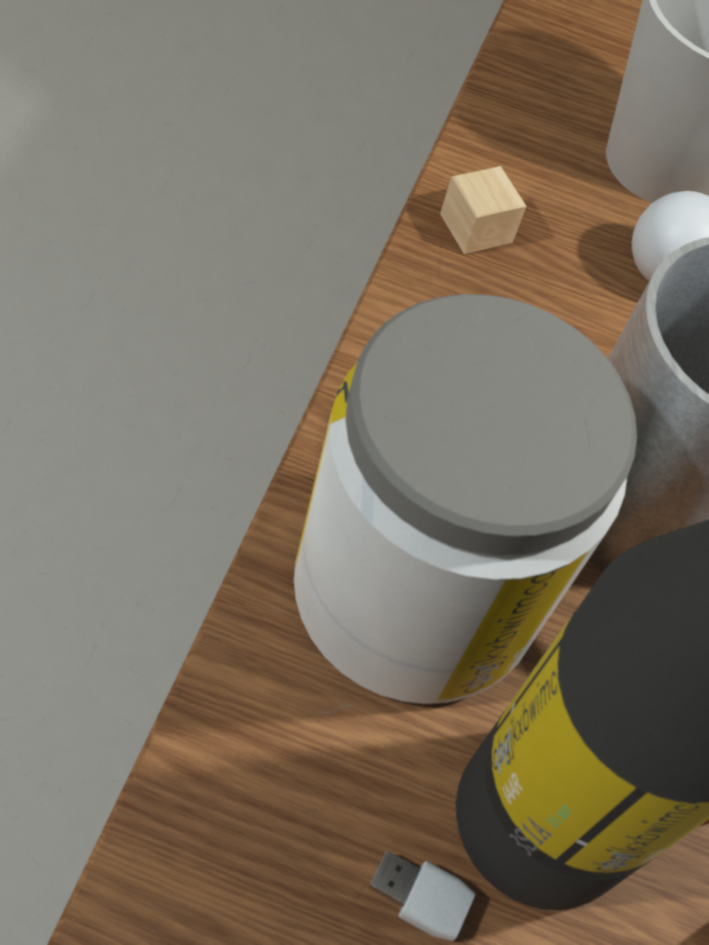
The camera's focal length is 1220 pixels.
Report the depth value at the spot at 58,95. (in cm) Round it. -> The spot at 58,95 lies at roughly 142 centimeters from the camera.
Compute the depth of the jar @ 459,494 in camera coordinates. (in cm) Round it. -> From where the picture was taken, the jar @ 459,494 is about 32 centimeters away.
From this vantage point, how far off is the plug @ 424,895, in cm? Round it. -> In this image, the depth of the plug @ 424,895 is roughly 37 centimeters.
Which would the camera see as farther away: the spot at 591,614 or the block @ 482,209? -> Of the two, the spot at 591,614 and the block @ 482,209, the farther is the block @ 482,209.
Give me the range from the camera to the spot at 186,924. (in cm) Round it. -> Along the camera's viewing axis, the spot at 186,924 is 37 centimeters out.
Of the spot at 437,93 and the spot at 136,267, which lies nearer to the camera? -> Of the two, the spot at 437,93 and the spot at 136,267, the one nearest the camera is the spot at 136,267.
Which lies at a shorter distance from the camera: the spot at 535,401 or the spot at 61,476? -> In this photo, of the spot at 535,401 and the spot at 61,476, the one closer to the camera is the spot at 535,401.
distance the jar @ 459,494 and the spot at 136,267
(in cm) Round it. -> The direct distance between the jar @ 459,494 and the spot at 136,267 works out to 104 centimeters.
